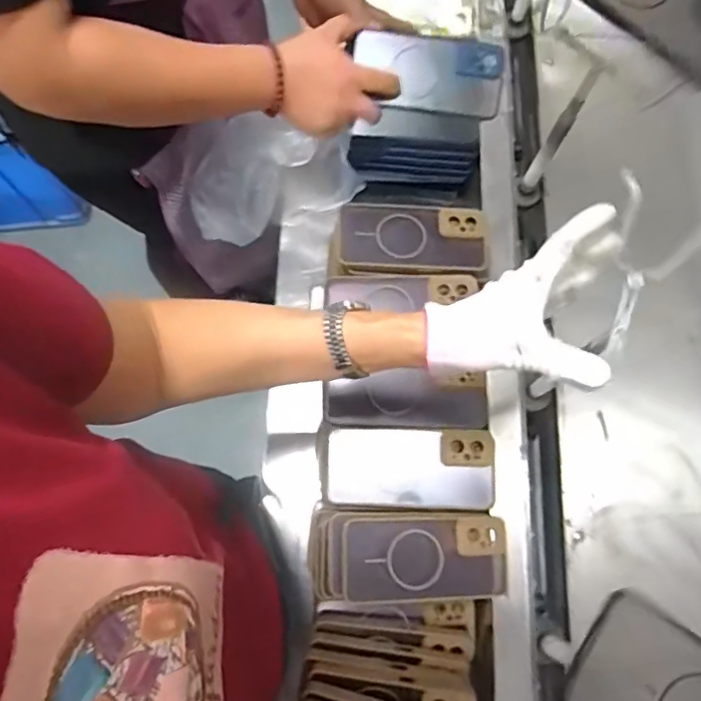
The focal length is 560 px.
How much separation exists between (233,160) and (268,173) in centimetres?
5.7

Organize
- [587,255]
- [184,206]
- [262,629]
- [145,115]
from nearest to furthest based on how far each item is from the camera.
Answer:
[587,255] < [262,629] < [145,115] < [184,206]

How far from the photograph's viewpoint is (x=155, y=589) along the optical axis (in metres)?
0.24

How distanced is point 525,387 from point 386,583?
0.25m

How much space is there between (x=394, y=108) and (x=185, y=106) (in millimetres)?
232

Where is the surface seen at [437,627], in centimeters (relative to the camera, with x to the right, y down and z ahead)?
(9.1, 29.1, 57.5)

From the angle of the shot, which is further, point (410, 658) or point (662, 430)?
point (662, 430)

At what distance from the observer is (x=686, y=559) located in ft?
1.89

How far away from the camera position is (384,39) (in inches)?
24.58

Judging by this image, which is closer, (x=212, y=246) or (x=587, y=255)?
(x=587, y=255)

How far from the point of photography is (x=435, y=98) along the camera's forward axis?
640 millimetres

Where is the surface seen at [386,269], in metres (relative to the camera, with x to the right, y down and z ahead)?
(0.040, -0.087, 0.619)

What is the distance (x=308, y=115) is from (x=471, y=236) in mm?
219

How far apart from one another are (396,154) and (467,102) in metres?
0.11

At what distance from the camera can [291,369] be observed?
41.0 cm

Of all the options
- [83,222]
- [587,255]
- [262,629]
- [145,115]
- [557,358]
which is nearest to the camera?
[557,358]

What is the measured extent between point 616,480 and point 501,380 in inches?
6.64

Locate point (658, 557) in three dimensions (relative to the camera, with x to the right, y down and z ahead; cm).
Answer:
(32.6, 21.9, 57.6)

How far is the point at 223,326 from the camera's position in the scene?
0.40 m

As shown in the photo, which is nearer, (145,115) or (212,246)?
(145,115)

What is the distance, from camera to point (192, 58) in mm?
539

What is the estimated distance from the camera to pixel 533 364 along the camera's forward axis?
0.38 m

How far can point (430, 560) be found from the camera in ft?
1.75
